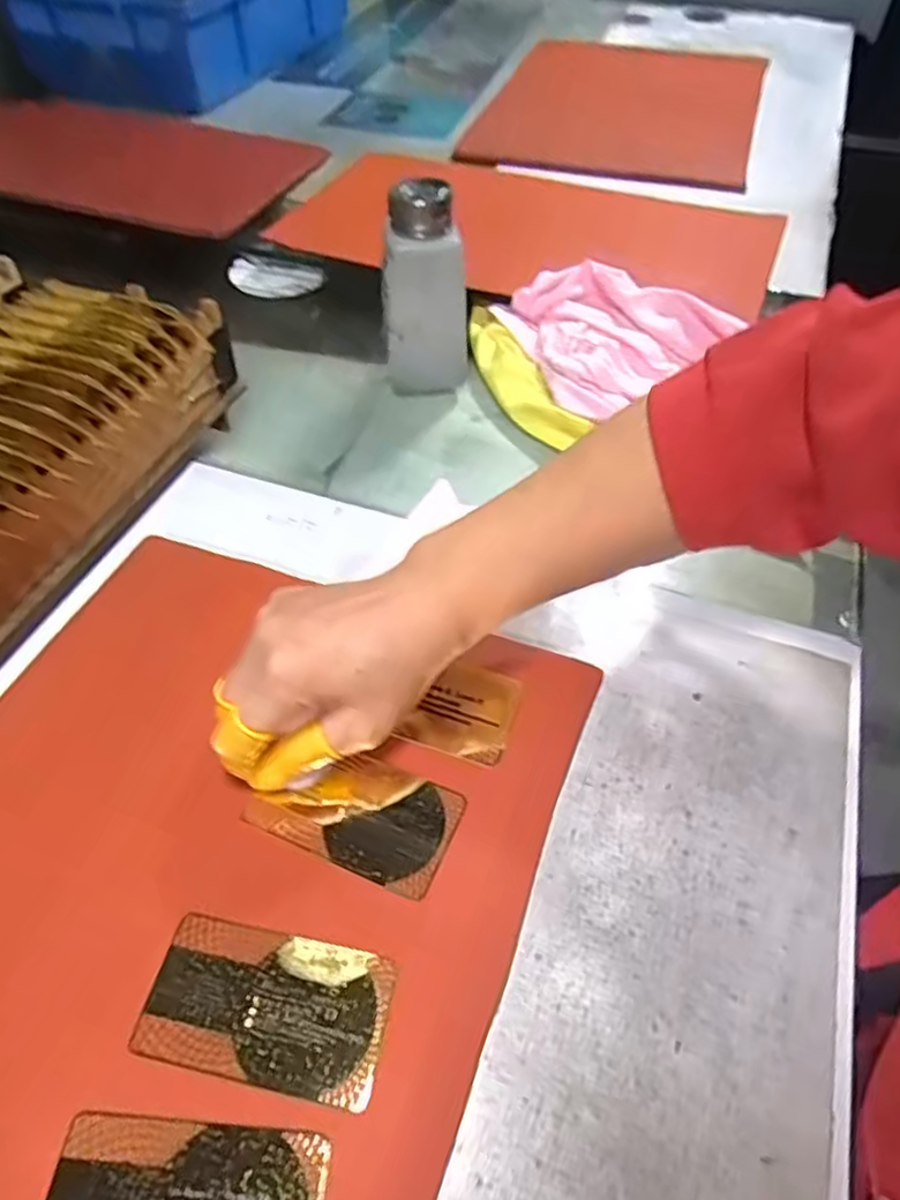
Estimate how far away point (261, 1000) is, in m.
0.27
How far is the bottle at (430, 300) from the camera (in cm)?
50.1
